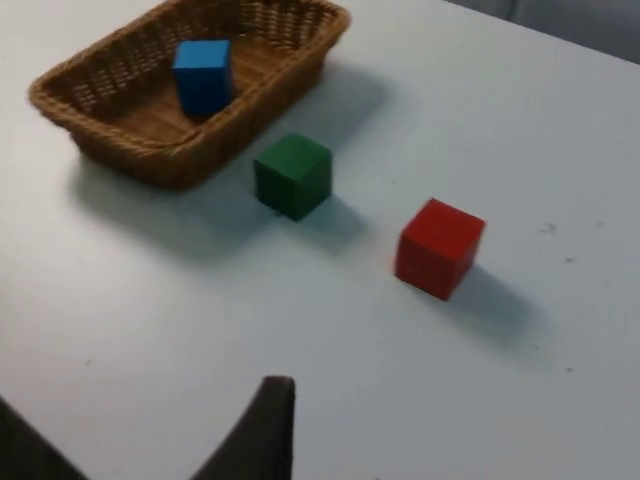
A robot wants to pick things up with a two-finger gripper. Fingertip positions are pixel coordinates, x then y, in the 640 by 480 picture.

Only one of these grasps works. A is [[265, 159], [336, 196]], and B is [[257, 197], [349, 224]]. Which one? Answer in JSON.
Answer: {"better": "A", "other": "slips"}

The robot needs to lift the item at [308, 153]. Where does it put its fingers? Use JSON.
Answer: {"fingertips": [[243, 176], [316, 213]]}

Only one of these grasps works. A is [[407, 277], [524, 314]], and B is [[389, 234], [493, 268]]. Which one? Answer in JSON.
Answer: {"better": "B", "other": "slips"}

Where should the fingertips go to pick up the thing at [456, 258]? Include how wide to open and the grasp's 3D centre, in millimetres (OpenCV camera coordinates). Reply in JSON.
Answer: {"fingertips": [[386, 236], [493, 271]], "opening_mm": 89, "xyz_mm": [95, -3, 488]}

